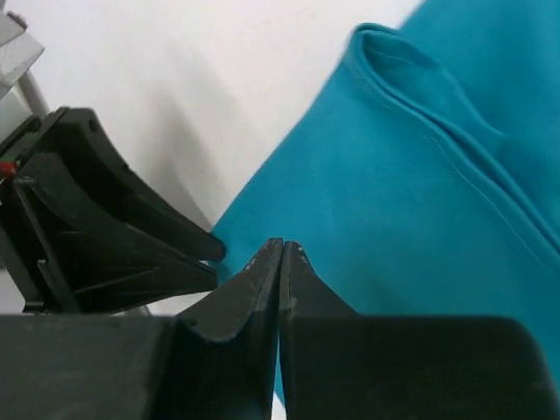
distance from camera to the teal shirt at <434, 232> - 19.1 centimetres
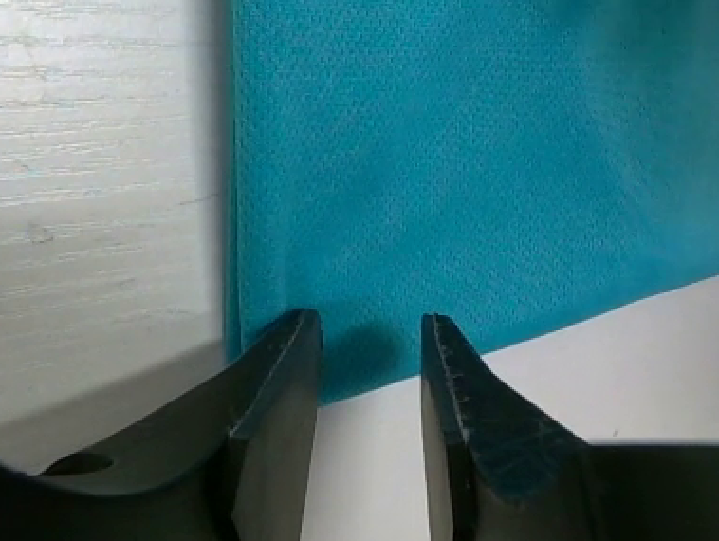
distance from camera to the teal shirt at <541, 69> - 17.9 centimetres
